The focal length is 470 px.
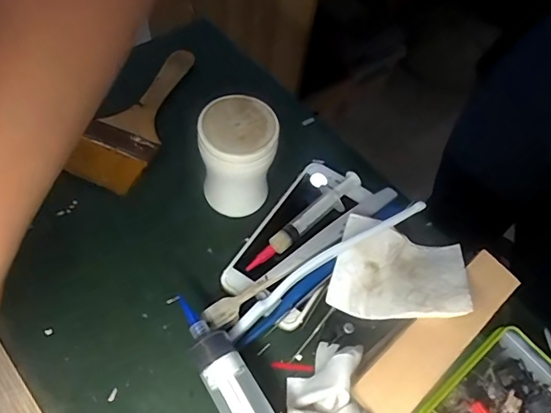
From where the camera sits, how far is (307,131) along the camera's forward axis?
1.353ft

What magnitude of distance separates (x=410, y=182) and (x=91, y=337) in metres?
1.197

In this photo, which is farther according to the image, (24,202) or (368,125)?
(368,125)

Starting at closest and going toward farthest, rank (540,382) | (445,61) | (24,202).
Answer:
(24,202), (540,382), (445,61)

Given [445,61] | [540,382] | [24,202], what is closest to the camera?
[24,202]

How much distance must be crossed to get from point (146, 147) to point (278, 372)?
0.671ft

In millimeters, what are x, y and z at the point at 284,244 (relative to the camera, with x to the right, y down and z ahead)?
(7, 27, 340)

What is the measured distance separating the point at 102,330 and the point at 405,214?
0.223 meters

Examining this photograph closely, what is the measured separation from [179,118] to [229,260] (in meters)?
0.134

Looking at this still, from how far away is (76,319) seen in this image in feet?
1.036

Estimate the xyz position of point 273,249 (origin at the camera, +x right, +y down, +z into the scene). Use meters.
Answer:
(-0.001, 0.031, 0.338)

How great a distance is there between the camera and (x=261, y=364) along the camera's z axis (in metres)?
0.314

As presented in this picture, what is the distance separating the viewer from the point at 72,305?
32.0 cm

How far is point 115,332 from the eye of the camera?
0.315 m

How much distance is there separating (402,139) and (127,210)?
1126 millimetres

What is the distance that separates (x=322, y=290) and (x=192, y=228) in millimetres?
110

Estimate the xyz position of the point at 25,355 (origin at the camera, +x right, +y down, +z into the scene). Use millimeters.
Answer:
(-159, 95, 297)

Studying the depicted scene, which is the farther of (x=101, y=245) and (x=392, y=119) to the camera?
(x=392, y=119)

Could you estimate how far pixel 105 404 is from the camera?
29.0 centimetres

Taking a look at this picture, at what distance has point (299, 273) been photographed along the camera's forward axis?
32.5 cm

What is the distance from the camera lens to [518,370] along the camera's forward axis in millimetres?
320

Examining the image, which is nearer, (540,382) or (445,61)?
(540,382)

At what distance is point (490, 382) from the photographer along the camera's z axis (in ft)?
1.031
